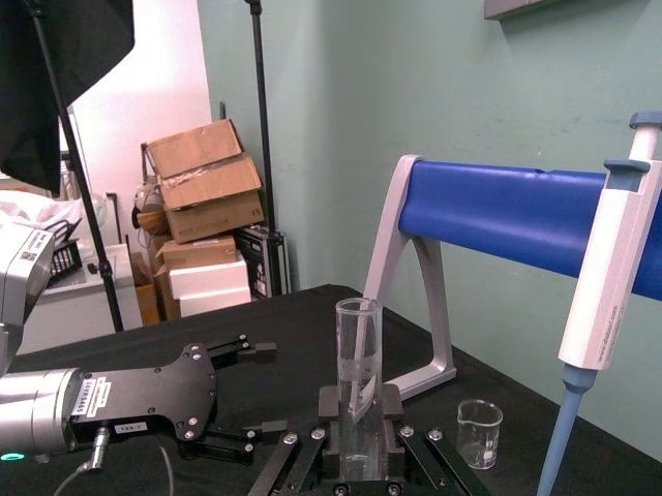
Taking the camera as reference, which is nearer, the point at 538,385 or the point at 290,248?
the point at 538,385

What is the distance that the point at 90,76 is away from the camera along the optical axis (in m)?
1.020

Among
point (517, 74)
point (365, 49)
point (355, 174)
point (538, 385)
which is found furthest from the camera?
point (355, 174)

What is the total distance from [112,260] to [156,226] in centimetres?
81.8

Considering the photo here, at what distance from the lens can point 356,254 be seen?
130.7 centimetres

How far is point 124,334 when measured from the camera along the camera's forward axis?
2.128 ft

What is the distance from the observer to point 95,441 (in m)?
0.279

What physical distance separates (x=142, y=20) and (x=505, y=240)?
2.570m

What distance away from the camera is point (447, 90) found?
86.1cm

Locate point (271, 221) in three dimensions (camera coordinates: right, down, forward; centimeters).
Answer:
(-18.7, -9.7, 120.0)

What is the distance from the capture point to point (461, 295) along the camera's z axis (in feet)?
3.046

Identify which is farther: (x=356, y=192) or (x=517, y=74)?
(x=356, y=192)

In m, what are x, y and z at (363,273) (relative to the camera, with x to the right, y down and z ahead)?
(0.090, 0.059, 1.290)

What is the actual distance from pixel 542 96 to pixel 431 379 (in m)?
0.520

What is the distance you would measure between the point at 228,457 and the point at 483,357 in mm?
746

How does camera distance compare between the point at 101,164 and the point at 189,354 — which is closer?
the point at 189,354

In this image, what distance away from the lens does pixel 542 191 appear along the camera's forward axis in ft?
0.932

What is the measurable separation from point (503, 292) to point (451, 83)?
1.473ft

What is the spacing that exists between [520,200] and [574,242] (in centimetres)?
5.0

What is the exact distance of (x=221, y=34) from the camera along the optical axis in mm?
2055

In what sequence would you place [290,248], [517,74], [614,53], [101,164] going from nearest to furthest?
[614,53]
[517,74]
[290,248]
[101,164]

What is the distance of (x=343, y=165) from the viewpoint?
1.270 meters

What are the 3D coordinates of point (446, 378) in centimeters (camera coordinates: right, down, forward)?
(13.8, 15.4, 50.3)
